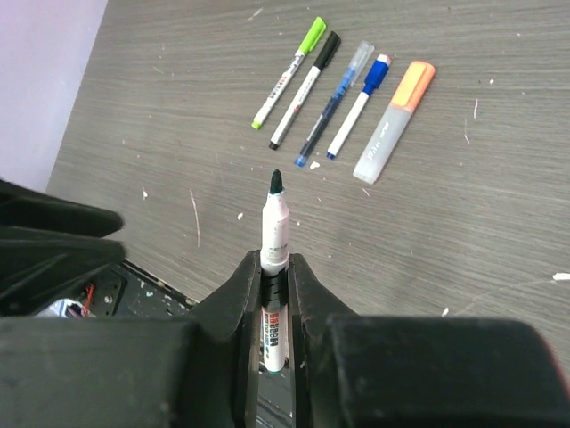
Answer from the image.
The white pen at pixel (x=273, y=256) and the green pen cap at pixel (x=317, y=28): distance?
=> 0.354 m.
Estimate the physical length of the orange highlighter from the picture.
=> 0.115 m.
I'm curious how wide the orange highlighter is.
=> 0.022 m.
